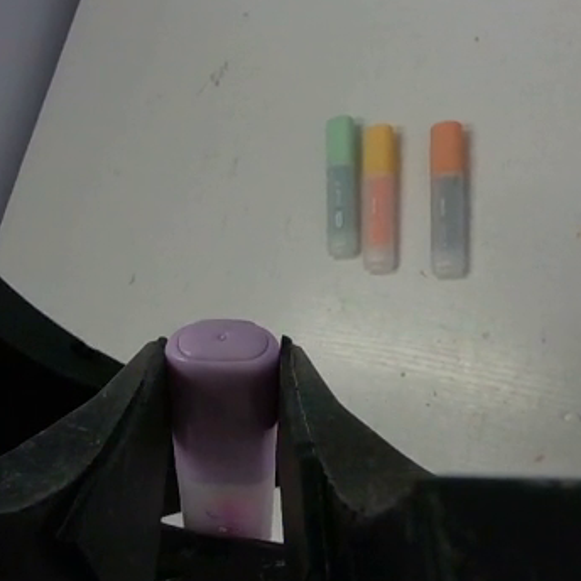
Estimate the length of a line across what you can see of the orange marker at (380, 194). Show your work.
Physical size: about 11.7 cm
Edge pixels: (380, 125), (380, 272)
Size in the image = 272 - 125 = 147 px
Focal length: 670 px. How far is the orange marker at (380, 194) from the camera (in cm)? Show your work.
Depth = focal length * physical size / size in the image = 670 * 11.7 / 147 = 53.3 cm
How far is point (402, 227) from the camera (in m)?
0.508
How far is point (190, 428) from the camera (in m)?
0.140
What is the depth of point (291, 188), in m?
0.570
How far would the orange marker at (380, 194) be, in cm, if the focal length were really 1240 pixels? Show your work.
Depth = focal length * physical size / size in the image = 1240 * 11.7 / 147 = 98.7 cm
